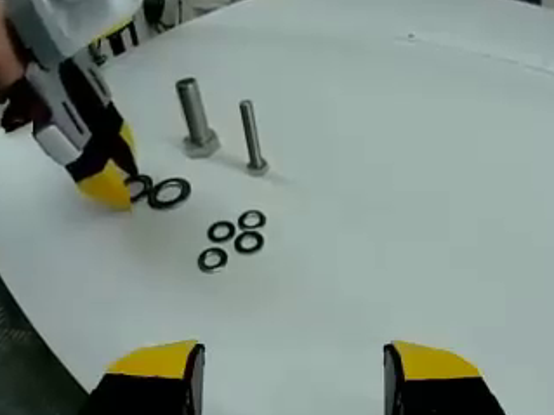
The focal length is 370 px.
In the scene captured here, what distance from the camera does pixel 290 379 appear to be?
17.0 centimetres

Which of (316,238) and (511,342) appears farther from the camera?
(316,238)

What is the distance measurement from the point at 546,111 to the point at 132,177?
17.17 inches

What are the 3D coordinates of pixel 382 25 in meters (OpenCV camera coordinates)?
(0.185, -0.315, 0.564)

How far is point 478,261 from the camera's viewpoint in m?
0.204

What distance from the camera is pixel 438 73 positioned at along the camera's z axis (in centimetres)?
40.0

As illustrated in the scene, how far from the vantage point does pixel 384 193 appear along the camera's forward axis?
25.9cm

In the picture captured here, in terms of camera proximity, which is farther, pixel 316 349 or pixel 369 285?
pixel 369 285

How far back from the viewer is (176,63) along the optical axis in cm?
52.2

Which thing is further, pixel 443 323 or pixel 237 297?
pixel 237 297

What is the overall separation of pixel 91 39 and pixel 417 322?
9.70 inches

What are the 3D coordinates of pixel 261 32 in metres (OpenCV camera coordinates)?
(-0.027, -0.305, 0.588)

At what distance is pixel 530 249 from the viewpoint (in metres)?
0.202

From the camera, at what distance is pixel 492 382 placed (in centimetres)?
14.8

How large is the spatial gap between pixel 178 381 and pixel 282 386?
9.6 cm

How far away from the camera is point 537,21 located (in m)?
0.596

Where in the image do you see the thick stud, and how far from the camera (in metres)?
[197,115], 0.302 metres

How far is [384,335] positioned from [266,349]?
0.062 meters
